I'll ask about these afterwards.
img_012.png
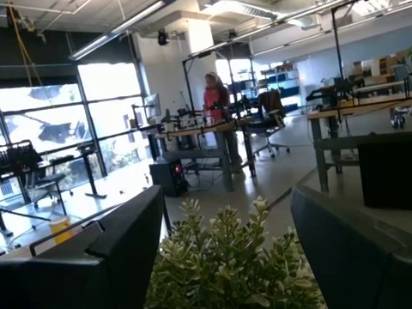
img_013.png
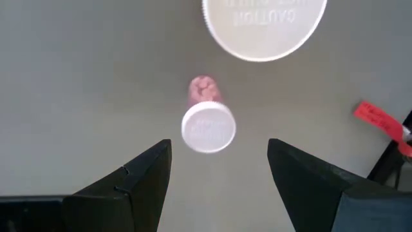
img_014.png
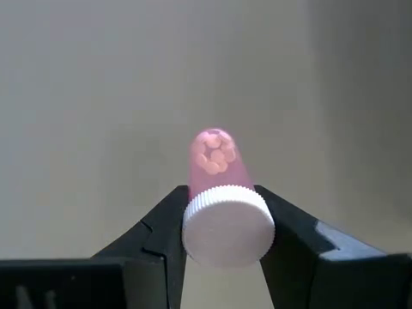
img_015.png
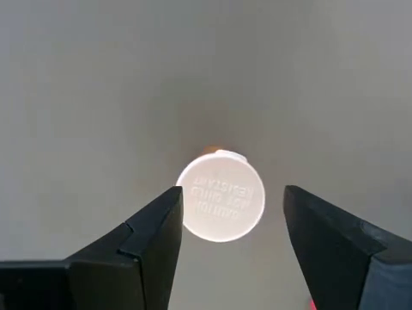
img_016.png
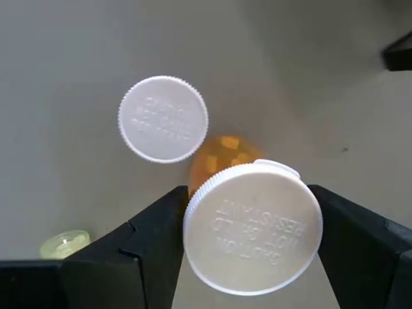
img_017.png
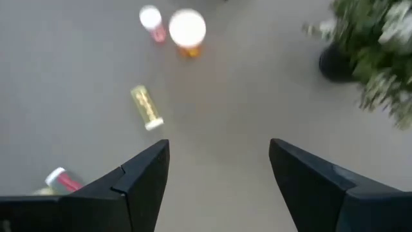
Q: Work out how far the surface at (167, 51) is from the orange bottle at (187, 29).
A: 0.08 m
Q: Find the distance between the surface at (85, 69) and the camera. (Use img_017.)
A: 0.32 m
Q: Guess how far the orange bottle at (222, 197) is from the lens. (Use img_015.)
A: 0.14 m
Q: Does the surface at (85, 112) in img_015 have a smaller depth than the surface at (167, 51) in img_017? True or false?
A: True
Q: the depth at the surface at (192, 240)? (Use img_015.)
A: 0.21 m
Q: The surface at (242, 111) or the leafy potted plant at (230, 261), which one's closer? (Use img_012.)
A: The leafy potted plant at (230, 261)
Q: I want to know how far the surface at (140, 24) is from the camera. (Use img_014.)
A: 0.16 m
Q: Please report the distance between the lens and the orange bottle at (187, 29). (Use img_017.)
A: 0.25 m
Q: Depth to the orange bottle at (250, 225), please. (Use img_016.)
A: 0.08 m
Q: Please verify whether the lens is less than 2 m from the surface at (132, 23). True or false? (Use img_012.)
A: False
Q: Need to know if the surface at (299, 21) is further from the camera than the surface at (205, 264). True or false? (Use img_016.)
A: True
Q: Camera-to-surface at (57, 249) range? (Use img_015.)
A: 0.21 m
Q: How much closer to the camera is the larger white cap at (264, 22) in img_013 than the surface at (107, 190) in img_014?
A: 0.09 m
